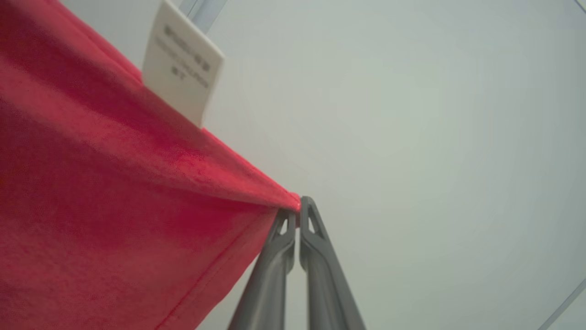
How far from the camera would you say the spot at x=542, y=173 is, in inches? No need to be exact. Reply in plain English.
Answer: From where the picture was taken, the spot at x=542, y=173 is about 18 in away.
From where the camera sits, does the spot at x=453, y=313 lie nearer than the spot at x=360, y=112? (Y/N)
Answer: N
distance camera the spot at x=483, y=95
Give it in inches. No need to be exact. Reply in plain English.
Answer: The spot at x=483, y=95 is at a depth of 16 in.
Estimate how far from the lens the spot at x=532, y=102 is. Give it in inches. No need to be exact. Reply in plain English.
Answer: The depth of the spot at x=532, y=102 is 17 in.
